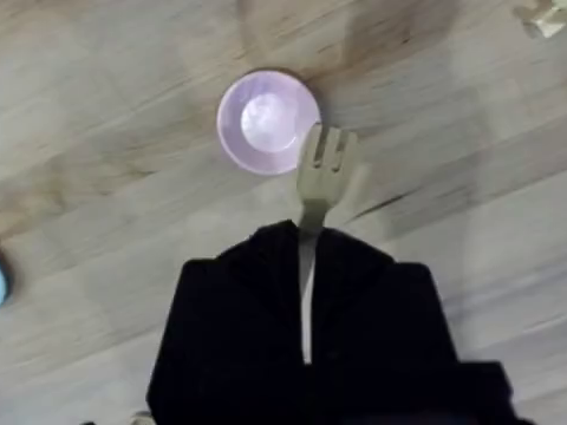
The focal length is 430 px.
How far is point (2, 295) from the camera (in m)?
0.39
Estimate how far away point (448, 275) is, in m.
0.39
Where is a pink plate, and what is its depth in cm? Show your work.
Position in the image: (268, 112)
Endpoints: (242, 167), (287, 75)
Apparent span = √((287 − 242)² + (167 − 75)²) = 102 px
True span ≈ 7.9 cm
Depth = focal length × true span ÷ apparent span = 430 × 7.9 ÷ 102 = 33.3 cm
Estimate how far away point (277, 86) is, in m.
0.32
